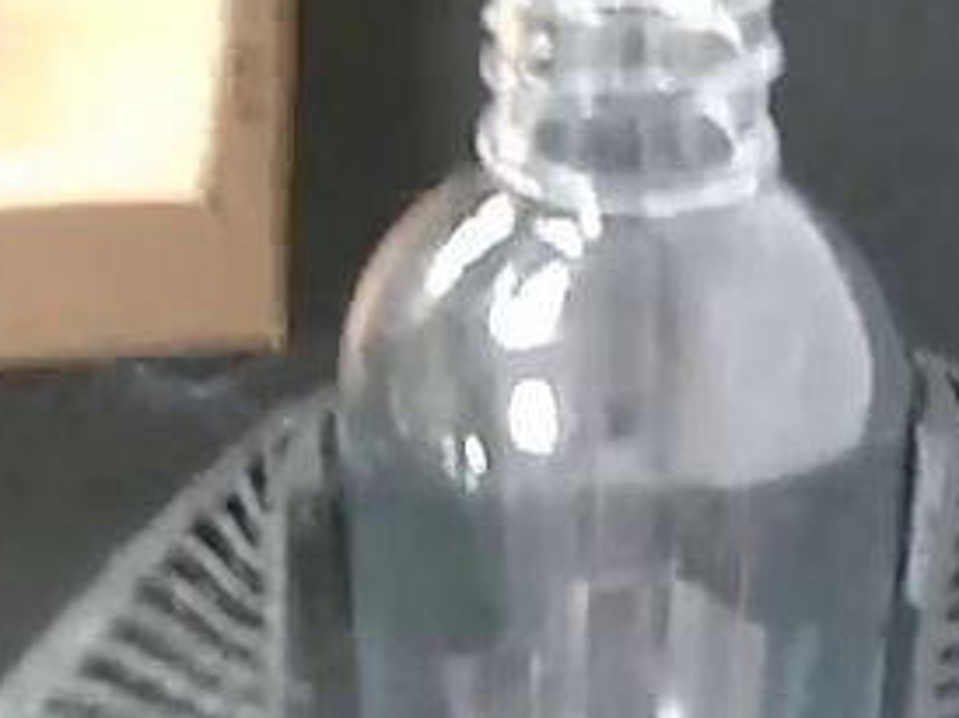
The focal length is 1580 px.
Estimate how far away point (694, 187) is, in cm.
10.6
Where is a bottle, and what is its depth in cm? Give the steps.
Location: (624, 408)
Edges: (344, 479), (904, 479)
Apparent size = 904 - 344 = 560 px
True size ~ 3.9 cm
Depth = focal length * true size / apparent size = 1580 * 3.9 / 560 = 11.0 cm
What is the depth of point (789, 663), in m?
0.107
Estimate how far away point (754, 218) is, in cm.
10.8
